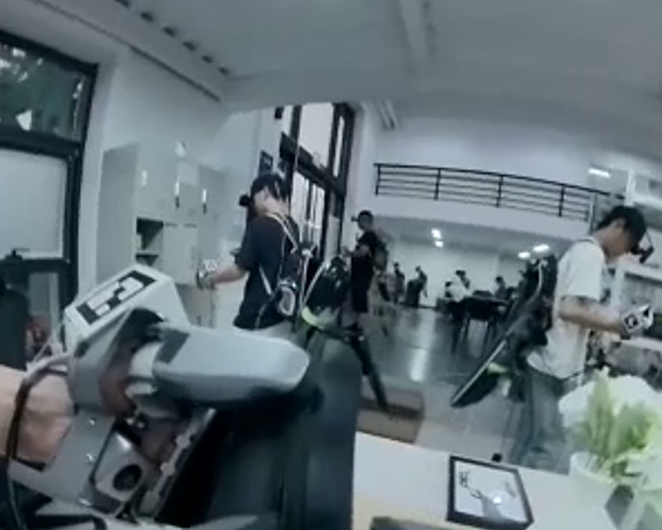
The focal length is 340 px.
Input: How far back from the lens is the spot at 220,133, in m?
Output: around 3.28 m
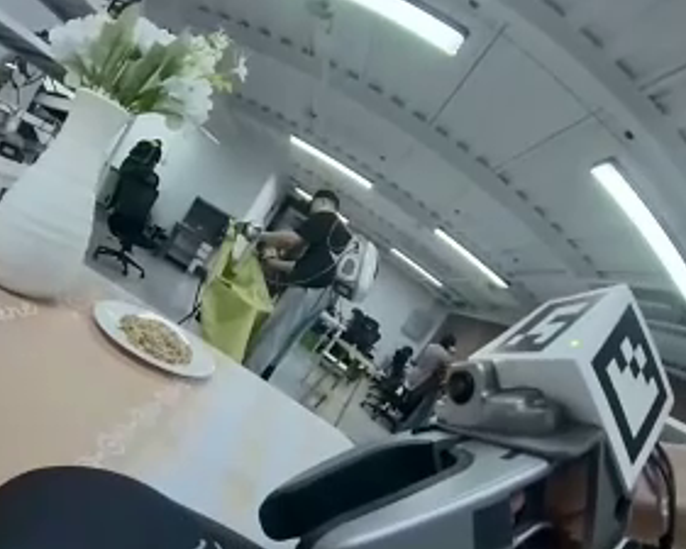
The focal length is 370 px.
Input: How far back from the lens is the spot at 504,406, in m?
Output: around 0.17 m
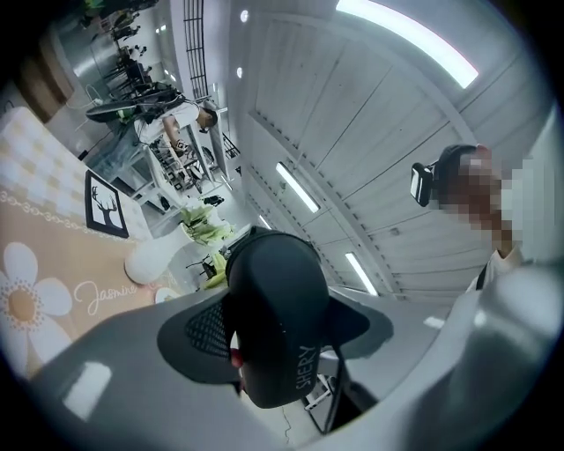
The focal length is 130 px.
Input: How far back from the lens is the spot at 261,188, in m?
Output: around 4.13 m
